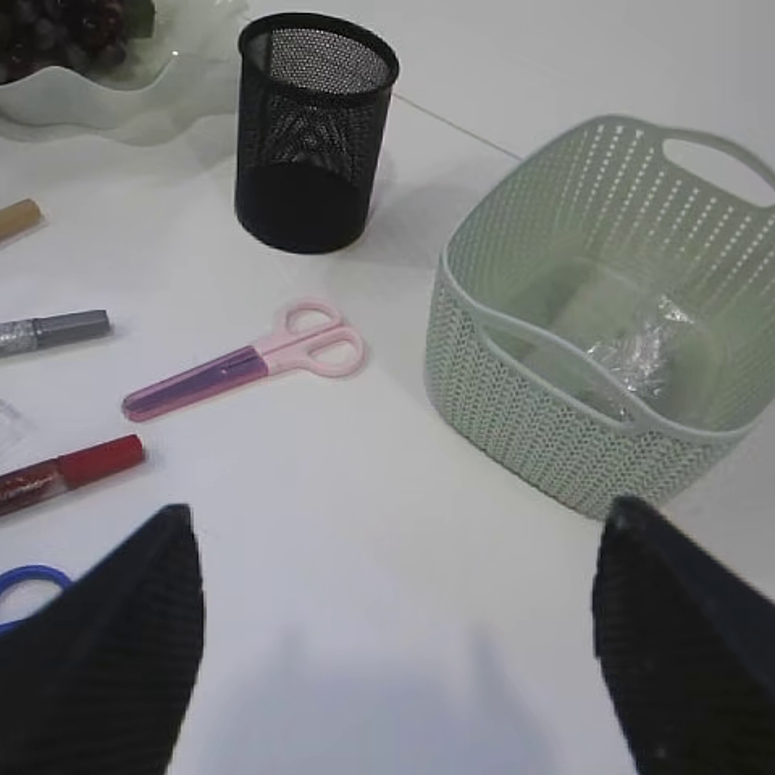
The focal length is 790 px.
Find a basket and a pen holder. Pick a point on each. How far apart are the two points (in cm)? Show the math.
Basket: at (532, 386), depth ~ 32.2 cm
Pen holder: at (312, 129), depth ~ 39.8 cm
Difference across the image ~ 15.9 cm
Depth difference = 39.8 - 32.2 = 7.6 cm
Distance = sqrt(difference across the image**2 + depth difference**2) = sqrt(15.9**2 + 7.6**2) = 17.6 cm
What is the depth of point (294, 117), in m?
0.394
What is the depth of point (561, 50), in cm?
69.8
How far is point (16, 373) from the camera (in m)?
0.364
